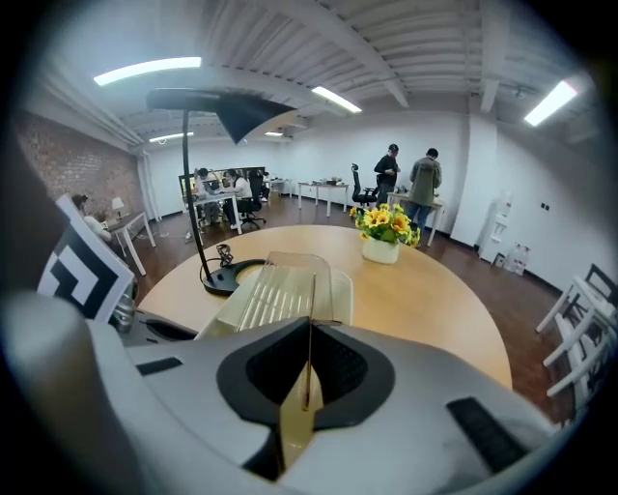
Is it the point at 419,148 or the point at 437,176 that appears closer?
the point at 437,176

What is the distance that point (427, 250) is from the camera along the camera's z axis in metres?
2.077

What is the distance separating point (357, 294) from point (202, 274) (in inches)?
17.84

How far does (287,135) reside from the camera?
4.675m

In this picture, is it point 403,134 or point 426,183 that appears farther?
point 403,134

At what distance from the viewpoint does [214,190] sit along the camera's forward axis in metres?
2.295

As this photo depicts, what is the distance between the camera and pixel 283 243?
60.4 centimetres

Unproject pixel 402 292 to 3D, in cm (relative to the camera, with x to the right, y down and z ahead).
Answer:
(25.2, 13.3, 34.1)

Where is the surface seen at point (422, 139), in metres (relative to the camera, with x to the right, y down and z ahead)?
(2.438, -2.219, 2.230)

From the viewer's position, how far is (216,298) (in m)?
0.313

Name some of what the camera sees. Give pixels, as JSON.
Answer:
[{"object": "ribbed clear lid", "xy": [275, 289]}]

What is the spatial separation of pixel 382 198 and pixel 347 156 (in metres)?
1.684

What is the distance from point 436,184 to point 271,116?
8.803 feet

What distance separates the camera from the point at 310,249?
1.820ft

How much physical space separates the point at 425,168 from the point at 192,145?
6.030 metres

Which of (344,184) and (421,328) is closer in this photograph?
(421,328)

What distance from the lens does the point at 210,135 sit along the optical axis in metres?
3.417

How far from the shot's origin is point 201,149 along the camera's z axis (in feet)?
11.667
